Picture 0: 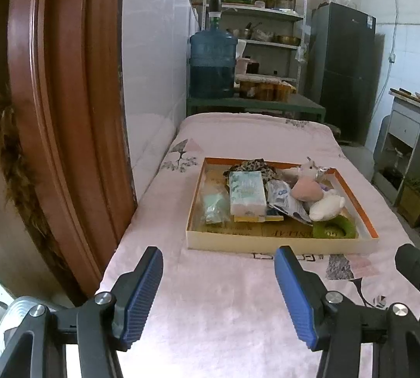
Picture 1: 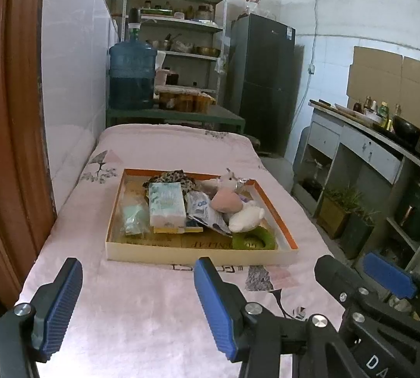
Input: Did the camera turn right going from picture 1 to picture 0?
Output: no
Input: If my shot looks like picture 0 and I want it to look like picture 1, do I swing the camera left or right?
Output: right
